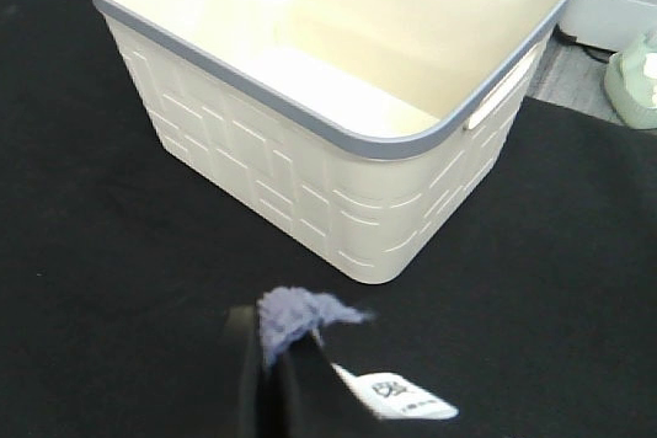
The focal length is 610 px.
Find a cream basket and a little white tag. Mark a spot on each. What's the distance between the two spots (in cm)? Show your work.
Cream basket: pixel (337, 169), depth ≈ 42.5 cm
Little white tag: pixel (395, 395), depth ≈ 48.2 cm
Offset in the image plane ≈ 18.5 cm
Depth offset = 48.2 - 42.5 = 5.7 cm
Distance = √(offset in the image plane² + depth offset²) = √(18.5² + 5.7²) = 19.4 cm
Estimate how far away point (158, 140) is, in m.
0.68
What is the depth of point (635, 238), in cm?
54.4
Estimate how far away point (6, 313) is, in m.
0.57
